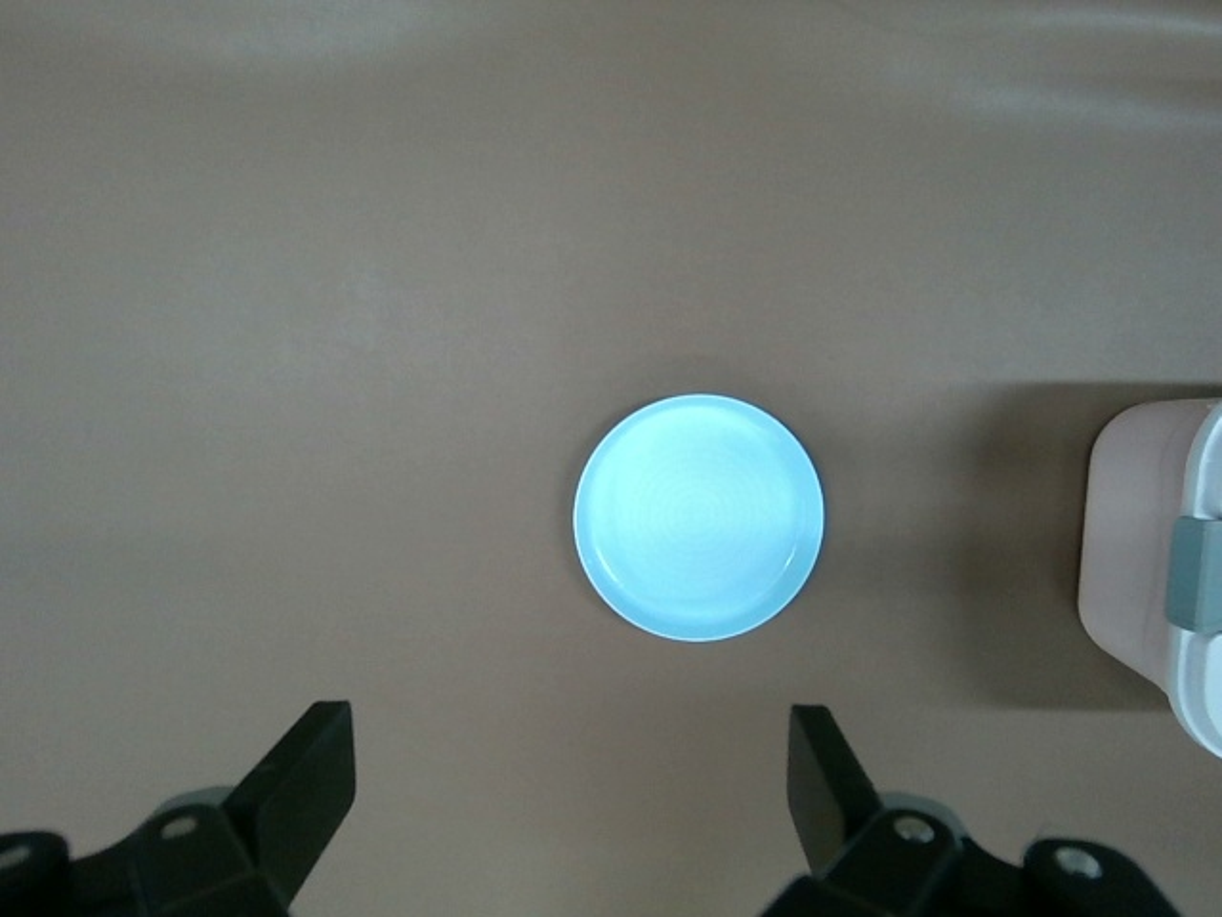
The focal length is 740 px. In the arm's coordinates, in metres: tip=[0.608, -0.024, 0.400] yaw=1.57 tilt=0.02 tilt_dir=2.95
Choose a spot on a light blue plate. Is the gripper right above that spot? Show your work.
Light blue plate: pixel (697, 511)
Spot straight below the gripper: (602, 512)
Offset right in the image ~ 0.072 m
Offset up in the image ~ 0.000 m
Image right, in the arm's axes = (cos(yaw), sin(yaw)) = (cos(1.57), sin(1.57)) = (0.001, 1.000)
Image up, in the arm's axes = (-sin(yaw), cos(yaw)) = (-1.000, 0.001)
Move = offset right * image right + offset up * image up = 0.072 * (0.001, 1.000) + 0.000 * (-1.000, 0.001) = (0.000, 0.072) m
New position = tip + move = (0.608, -0.024) + (0.000, 0.072) = (0.608, 0.048) m
Distance to move = sqrt(0.000**2 + 0.072**2) = 0.072 m
Lined up (within 0.02 m)? 0.072 >= 0.02, so no
